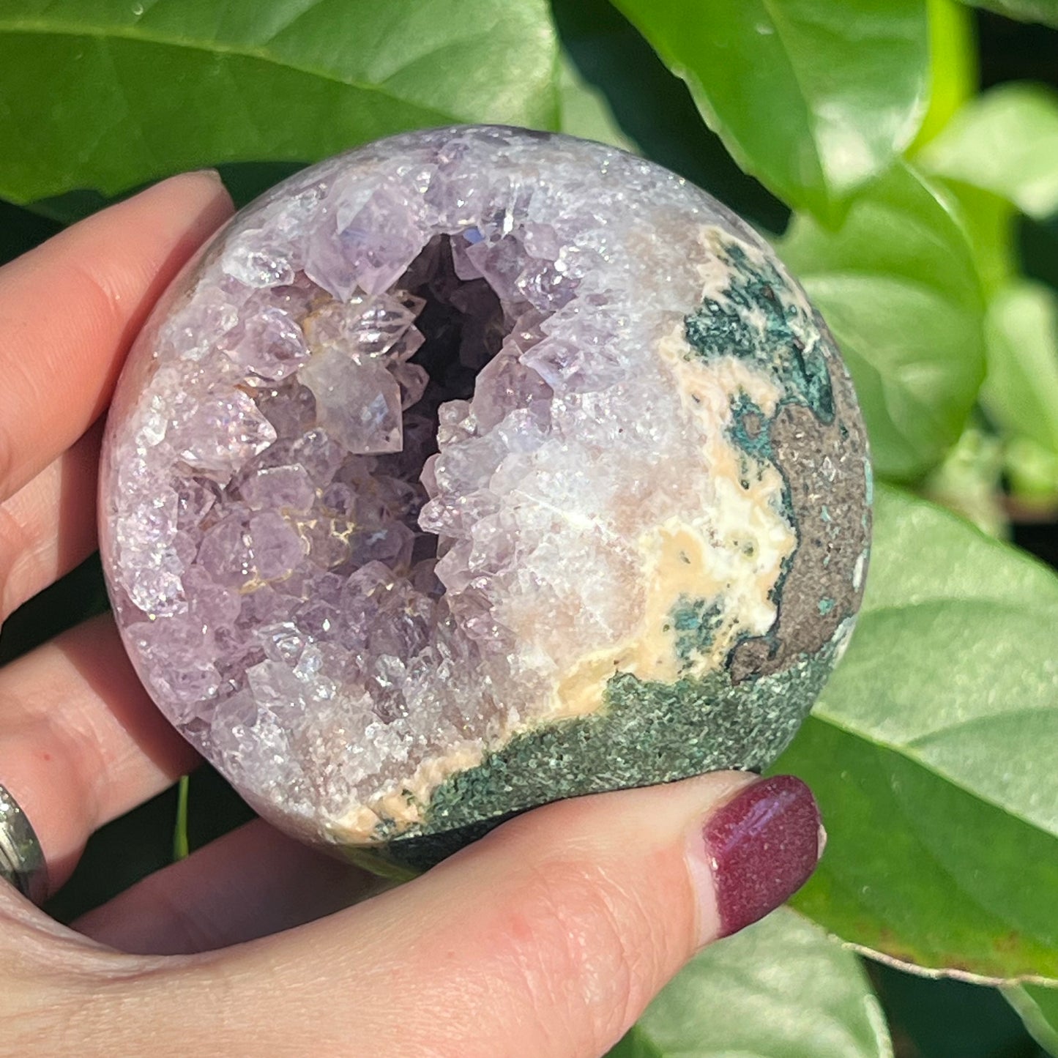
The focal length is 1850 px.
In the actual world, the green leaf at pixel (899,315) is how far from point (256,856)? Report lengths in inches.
about 4.1 inches

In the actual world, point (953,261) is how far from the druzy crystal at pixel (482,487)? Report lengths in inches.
about 3.5 inches

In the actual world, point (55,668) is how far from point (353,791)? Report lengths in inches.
about 2.3 inches

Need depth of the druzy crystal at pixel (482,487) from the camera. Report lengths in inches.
about 6.6 inches

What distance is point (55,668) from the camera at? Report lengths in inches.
about 8.6 inches

